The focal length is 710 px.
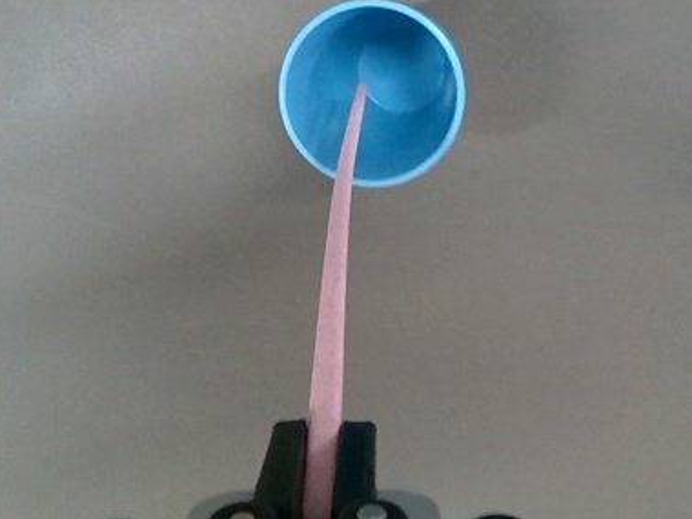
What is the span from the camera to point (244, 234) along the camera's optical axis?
439 mm

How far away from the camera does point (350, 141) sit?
0.280 metres

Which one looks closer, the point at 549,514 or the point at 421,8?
the point at 421,8

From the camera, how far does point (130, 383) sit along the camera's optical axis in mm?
496

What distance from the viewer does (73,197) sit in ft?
1.485

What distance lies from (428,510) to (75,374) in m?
0.257

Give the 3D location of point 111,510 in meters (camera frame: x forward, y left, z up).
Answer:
(0.543, 0.173, -0.185)

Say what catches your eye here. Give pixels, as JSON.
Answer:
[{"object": "chopstick", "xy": [335, 310]}]

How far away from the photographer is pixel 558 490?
1.526 ft

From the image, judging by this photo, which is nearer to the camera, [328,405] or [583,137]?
[328,405]

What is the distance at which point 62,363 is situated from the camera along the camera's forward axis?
502mm

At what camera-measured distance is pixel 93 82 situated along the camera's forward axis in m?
0.421

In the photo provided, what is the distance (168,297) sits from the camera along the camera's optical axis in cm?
46.6

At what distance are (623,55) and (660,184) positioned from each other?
0.074 meters

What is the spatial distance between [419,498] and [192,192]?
25.4cm

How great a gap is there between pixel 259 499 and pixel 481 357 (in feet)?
1.074

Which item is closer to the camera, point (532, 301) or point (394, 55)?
point (394, 55)

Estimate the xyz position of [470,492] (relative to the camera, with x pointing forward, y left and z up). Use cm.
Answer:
(47.9, -8.4, -15.4)
